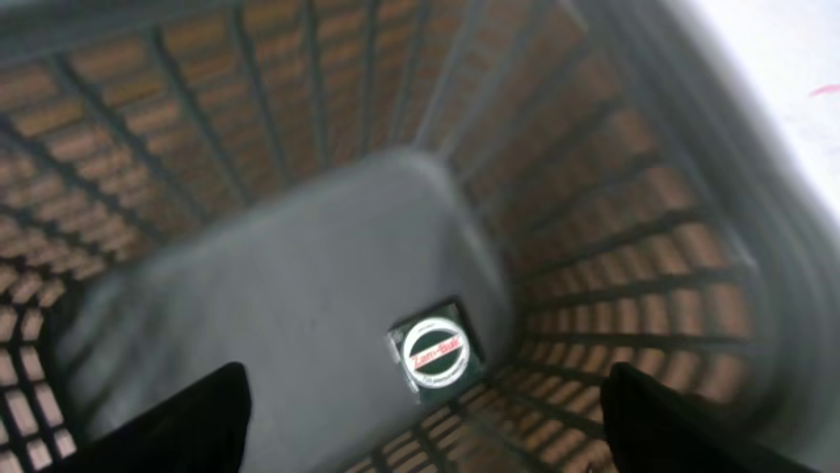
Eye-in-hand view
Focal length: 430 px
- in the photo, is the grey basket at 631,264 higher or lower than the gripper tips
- In the photo, the grey basket at 631,264 appears higher than the gripper tips.
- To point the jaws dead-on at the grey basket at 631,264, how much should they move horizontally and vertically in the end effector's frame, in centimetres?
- It's 13.0 cm right and 5.9 cm down in the gripper's frame.
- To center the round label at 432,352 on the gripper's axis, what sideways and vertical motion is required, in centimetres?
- The in-plane displacement from the gripper axis to the round label at 432,352 amounts to 0.8 cm right and 17.2 cm down.
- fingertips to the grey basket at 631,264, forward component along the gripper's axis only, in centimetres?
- 15.9 cm more.
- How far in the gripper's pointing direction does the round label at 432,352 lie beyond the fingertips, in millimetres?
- 208 mm from the fingertips.
